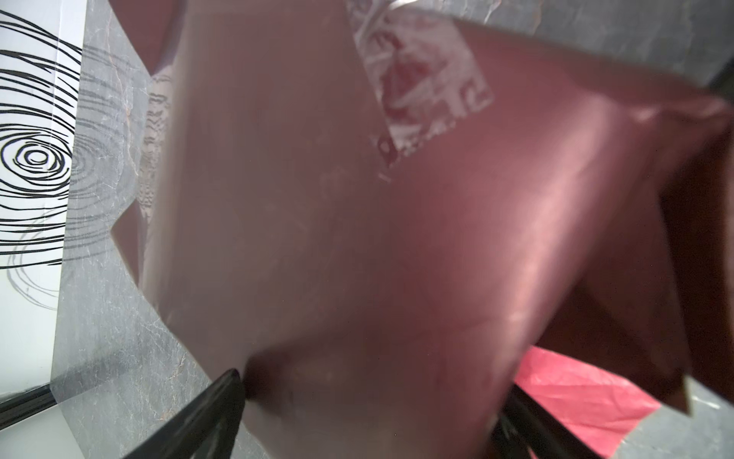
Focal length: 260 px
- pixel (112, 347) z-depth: 32.8 cm.
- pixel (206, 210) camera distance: 9.7 cm.
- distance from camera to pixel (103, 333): 33.6 cm.
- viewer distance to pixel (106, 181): 29.5 cm.
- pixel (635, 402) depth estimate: 10.6 cm.
